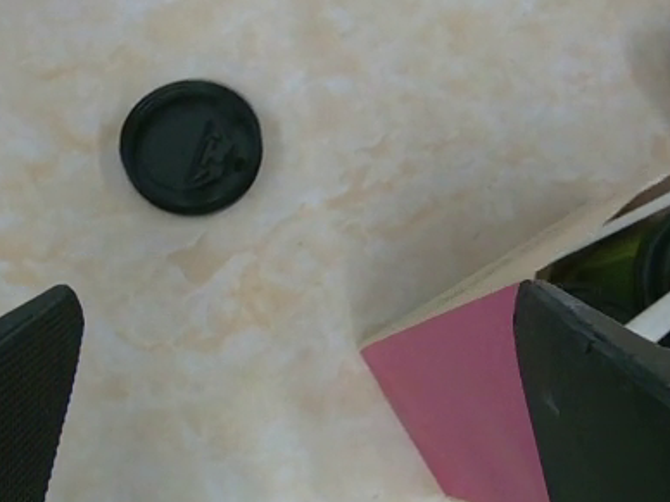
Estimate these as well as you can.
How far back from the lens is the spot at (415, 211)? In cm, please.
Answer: The depth is 52.4 cm.
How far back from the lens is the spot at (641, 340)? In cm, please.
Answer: The depth is 11.4 cm.
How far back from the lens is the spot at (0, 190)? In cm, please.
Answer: The depth is 48.3 cm.
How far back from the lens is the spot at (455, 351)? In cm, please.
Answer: The depth is 33.0 cm.
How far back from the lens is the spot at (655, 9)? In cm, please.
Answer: The depth is 59.8 cm.
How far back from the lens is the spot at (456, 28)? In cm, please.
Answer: The depth is 56.6 cm.
